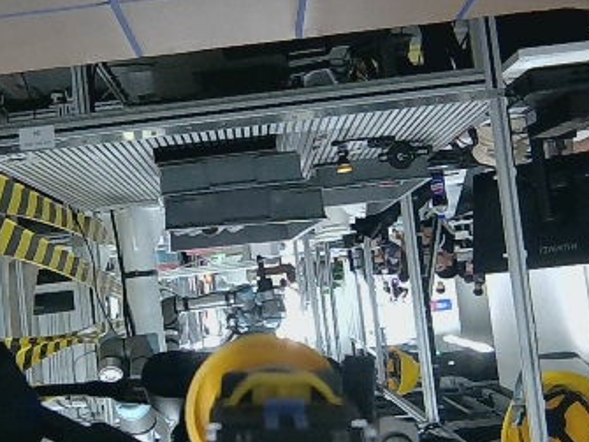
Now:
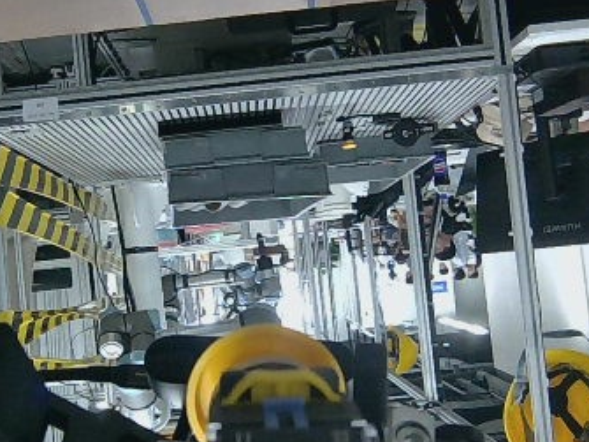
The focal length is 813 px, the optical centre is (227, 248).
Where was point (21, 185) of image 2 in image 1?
[19, 212]
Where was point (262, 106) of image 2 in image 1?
[257, 132]
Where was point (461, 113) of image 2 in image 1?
[456, 135]
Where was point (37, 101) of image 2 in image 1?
[34, 129]
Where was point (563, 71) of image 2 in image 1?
[555, 93]
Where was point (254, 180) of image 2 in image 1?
[250, 205]
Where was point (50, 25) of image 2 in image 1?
[41, 58]
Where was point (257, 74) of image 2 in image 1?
[252, 101]
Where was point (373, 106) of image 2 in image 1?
[367, 130]
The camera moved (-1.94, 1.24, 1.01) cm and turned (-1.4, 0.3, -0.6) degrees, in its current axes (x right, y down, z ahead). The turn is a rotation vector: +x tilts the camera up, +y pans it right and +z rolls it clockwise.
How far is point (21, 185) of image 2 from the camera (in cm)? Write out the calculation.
Match in image 1: (19, 212)
Lens distortion: small
Without the rotation = (19, 212) rotated by (1.4, -0.3, 0.6) degrees = (15, 190)
Shift in x = 15 − 21 = -6 px, too small to triangulate
Depth ≈ 202.3 cm
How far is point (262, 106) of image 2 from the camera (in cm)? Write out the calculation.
Match in image 1: (257, 132)
Lens distortion: small
Without the rotation = (257, 132) rotated by (1.4, -0.3, 0.6) degrees = (254, 112)
Shift in x = 254 − 262 = -8 px, too small to triangulate
Depth ≈ 190.7 cm
